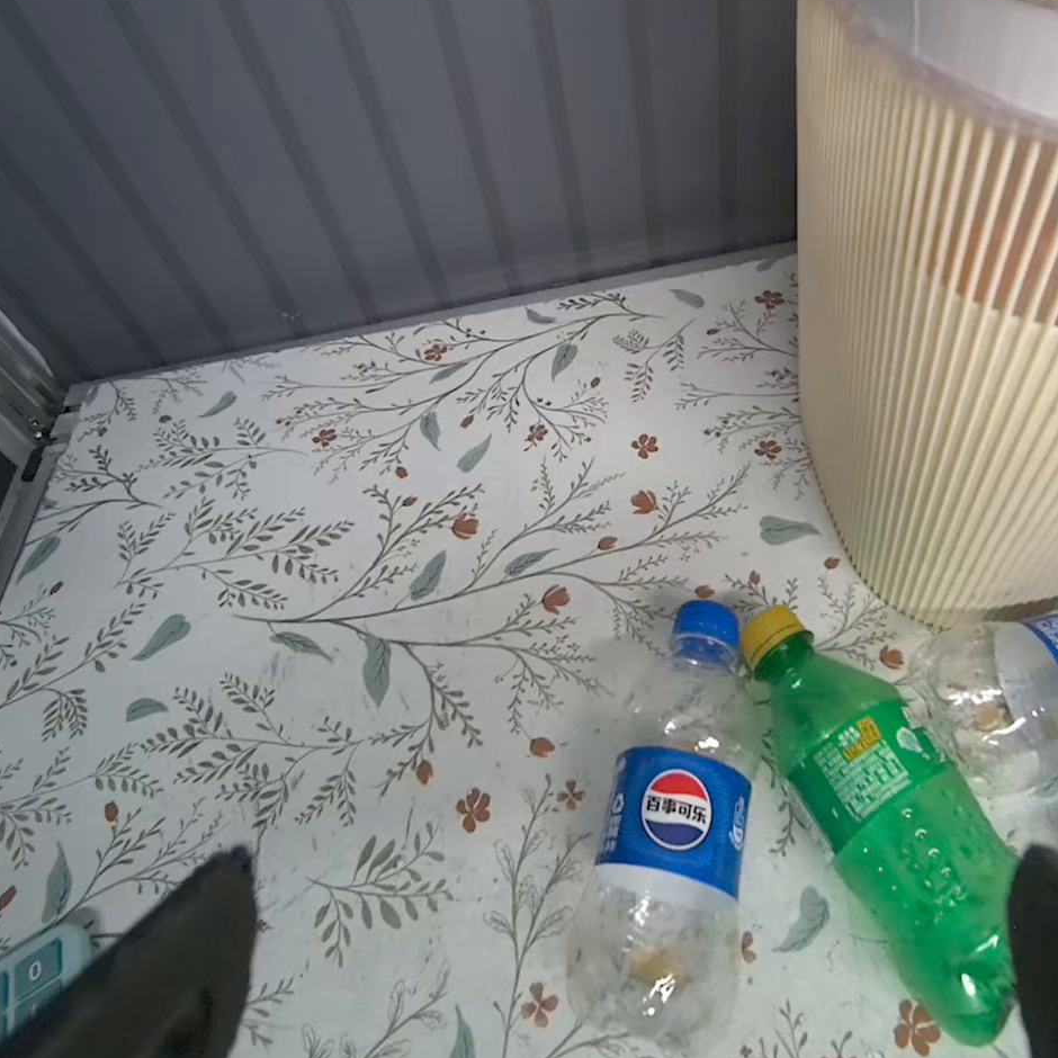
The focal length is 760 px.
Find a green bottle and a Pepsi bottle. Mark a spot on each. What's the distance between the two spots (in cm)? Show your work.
Green bottle: pixel (923, 857), depth ≈ 26.8 cm
Pepsi bottle: pixel (653, 941), depth ≈ 27.3 cm
Difference across the image ≈ 10.0 cm
Depth difference = 27.3 - 26.8 = 0.5 cm
Straight-line distance = sqrt(difference across the image^2 + depth difference^2) = sqrt(10.0^2 + 0.5^2) = 10.0 cm
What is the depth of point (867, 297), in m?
0.27
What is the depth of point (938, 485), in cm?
29.6
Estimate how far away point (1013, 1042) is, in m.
0.28
